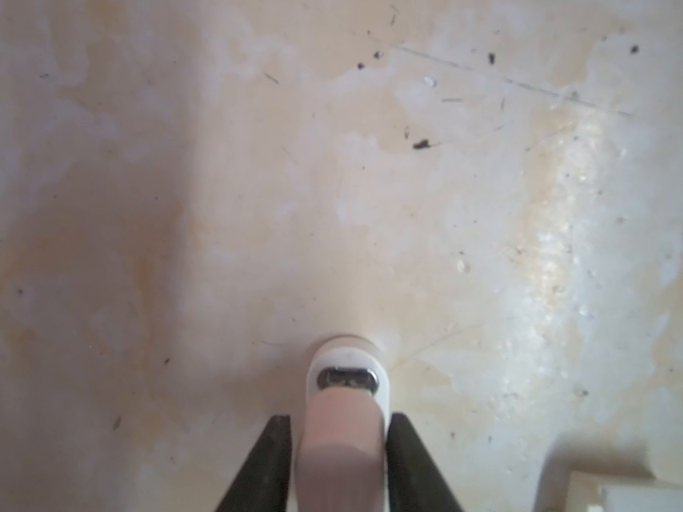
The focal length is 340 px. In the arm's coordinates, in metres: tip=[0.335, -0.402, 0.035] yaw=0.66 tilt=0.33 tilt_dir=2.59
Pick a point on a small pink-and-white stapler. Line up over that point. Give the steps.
Small pink-and-white stapler: at (343, 465)
Where the gripper would land: (335, 438)
Error right in the image ~ 0.003 m
Error up in the image ~ 0.005 m (measured parallel to the ground, though from here the point appears below the landing spot)
Image right, in the arm's axes = (cos(yaw), sin(yaw)) = (cos(0.66), sin(0.66)) = (0.790, 0.613)
Image up, in the arm's axes = (-sin(yaw), cos(yaw)) = (-0.613, 0.790)
Move = error right * image right + error up * image up = 0.003 * (0.790, 0.613) + 0.005 * (-0.613, 0.790) = (-0.001, 0.006) m
Goal = tip + move = (0.335, -0.402) + (-0.001, 0.006) = (0.334, -0.396) m
Distance to move = sqrt((-0.001)**2 + 0.006**2) = 0.006 m
Lined up to begin with (within 0.02 m)? 0.006 < 0.02, so yes
